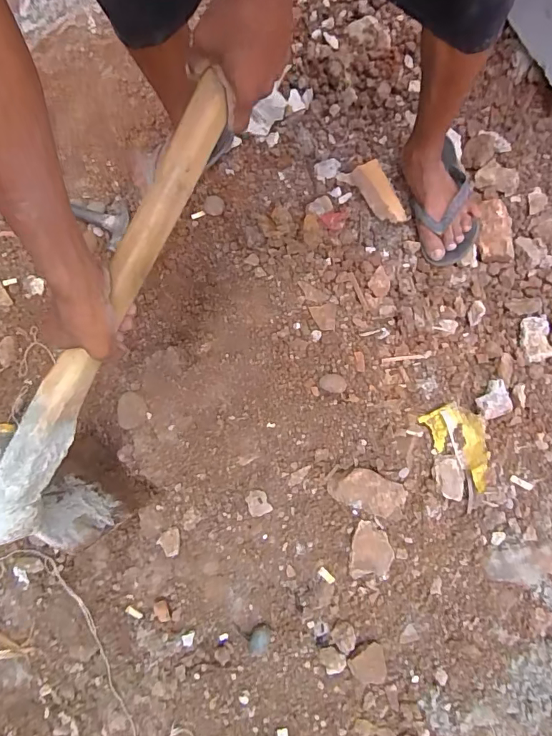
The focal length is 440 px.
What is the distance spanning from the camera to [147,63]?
620mm

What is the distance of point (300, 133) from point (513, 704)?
3.349 ft

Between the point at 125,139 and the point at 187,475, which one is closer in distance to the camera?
the point at 187,475

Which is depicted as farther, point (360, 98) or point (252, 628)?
point (360, 98)

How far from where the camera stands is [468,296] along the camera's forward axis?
30.93 inches

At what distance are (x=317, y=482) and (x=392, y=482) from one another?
4.64 inches

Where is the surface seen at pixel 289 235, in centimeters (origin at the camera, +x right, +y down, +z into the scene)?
(2.6, -24.5, 82.1)

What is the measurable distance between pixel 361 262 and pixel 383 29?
458 millimetres

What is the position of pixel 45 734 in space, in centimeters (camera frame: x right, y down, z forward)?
(-32.9, 52.5, 63.5)

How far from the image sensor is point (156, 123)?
2.883 ft

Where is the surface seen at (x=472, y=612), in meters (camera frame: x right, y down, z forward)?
(0.292, 0.365, 0.663)

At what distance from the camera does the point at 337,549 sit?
2.234 ft

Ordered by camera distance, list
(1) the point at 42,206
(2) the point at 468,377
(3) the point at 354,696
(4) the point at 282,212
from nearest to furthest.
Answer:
1. (1) the point at 42,206
2. (3) the point at 354,696
3. (2) the point at 468,377
4. (4) the point at 282,212

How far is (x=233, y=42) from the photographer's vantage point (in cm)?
35.6

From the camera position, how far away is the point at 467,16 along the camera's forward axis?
481mm

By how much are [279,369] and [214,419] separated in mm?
136

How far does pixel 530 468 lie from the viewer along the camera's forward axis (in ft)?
2.324

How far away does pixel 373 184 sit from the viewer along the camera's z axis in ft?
2.663

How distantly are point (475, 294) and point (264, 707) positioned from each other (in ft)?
2.419

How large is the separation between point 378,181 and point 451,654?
0.780 meters

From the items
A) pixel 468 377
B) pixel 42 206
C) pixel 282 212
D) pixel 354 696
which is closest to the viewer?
pixel 42 206

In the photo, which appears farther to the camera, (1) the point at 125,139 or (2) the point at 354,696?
(1) the point at 125,139

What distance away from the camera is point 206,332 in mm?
743
